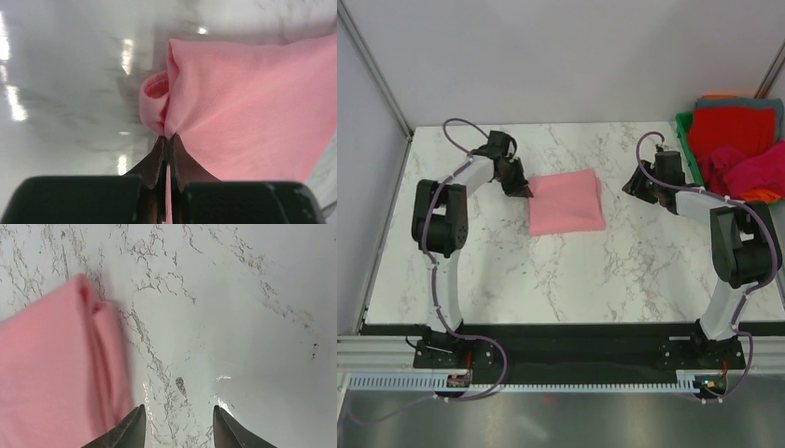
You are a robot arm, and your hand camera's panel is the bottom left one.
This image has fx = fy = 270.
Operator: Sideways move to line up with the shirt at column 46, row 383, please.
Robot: 13.0 cm left
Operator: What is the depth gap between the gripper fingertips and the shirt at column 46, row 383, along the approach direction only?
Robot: 8.4 cm
